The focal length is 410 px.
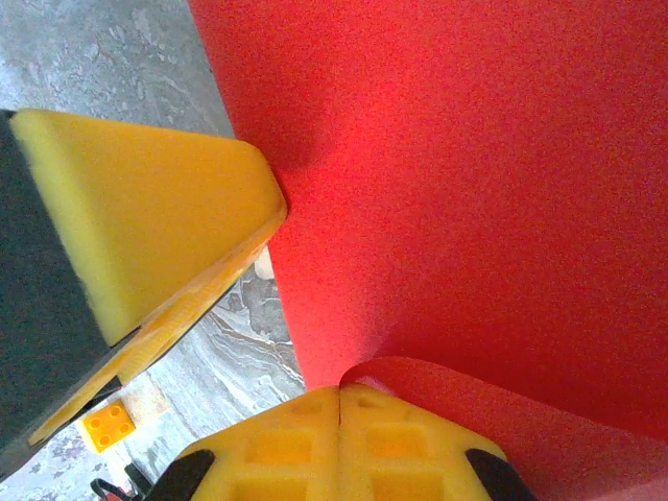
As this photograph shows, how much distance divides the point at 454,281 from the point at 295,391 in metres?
0.076

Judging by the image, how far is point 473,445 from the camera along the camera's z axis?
0.211ft

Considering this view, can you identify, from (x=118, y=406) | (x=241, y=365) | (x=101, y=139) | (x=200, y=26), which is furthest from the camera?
(x=118, y=406)

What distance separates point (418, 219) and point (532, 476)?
0.151 feet

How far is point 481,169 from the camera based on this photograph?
0.203ft

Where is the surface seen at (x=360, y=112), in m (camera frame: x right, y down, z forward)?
(0.005, -0.025, 0.073)

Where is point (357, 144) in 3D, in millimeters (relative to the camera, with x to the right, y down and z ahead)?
(4, -20, 76)

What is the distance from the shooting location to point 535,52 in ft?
0.169

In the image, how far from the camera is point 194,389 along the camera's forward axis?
19.8 cm

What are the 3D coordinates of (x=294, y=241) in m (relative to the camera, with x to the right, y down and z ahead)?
(-0.010, -0.002, 0.098)

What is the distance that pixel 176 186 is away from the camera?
67mm

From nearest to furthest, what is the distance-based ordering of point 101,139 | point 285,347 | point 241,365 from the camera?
point 101,139
point 285,347
point 241,365

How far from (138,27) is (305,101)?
0.232 ft

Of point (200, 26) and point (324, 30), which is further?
point (200, 26)

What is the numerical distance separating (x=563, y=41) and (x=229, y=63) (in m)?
0.070

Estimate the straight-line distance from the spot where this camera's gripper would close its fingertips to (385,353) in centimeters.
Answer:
1.7

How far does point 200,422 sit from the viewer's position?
0.691ft

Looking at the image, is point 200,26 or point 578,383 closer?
point 578,383

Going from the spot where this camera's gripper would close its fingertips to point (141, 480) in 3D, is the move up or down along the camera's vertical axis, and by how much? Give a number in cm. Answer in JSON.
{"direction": "down", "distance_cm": 20.8}

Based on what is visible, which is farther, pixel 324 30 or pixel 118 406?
pixel 118 406

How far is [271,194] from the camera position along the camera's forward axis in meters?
0.083

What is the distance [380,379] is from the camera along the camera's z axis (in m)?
0.085

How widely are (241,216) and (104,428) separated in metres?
0.354

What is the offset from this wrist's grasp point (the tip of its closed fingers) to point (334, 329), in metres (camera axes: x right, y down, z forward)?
(-0.001, -0.016, 0.006)

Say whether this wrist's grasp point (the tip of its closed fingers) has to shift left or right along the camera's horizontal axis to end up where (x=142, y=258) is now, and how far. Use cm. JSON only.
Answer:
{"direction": "left", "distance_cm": 2.9}

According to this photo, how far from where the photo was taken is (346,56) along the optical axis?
2.80 inches
